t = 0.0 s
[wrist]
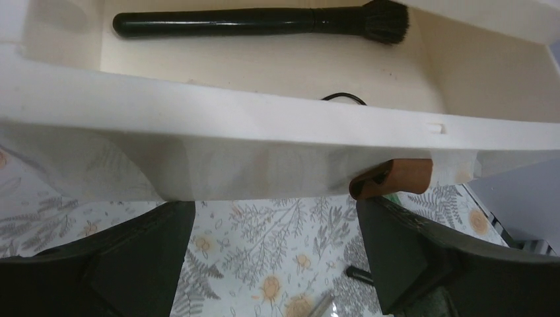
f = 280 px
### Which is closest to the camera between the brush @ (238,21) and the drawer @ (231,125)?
the drawer

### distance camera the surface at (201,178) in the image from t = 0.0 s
about 0.101 metres

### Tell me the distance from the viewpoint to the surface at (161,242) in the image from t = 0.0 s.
about 0.106 metres

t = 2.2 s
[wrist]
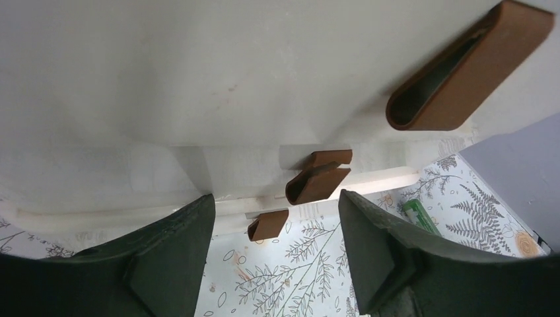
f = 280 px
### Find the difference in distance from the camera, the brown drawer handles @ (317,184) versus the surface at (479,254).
about 0.071 metres

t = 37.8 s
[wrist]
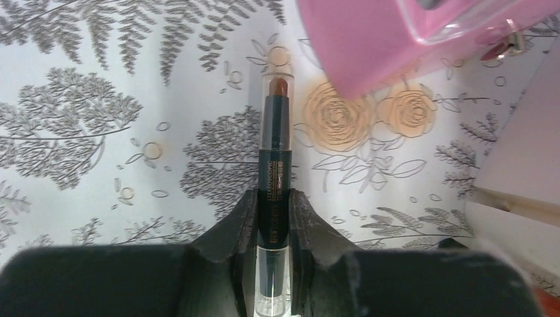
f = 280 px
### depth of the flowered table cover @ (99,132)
about 0.143 metres

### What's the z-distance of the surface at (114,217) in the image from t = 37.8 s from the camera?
about 0.147 metres

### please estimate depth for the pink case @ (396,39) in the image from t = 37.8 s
about 0.093 metres

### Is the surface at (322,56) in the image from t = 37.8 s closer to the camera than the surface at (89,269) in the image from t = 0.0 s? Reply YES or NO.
NO

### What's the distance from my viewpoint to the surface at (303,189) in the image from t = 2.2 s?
about 0.140 metres

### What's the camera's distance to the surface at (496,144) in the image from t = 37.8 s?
about 0.160 metres

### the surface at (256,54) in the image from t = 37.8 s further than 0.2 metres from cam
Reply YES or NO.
NO

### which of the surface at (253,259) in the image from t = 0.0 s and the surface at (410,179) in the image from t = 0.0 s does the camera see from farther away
the surface at (253,259) in the image from t = 0.0 s

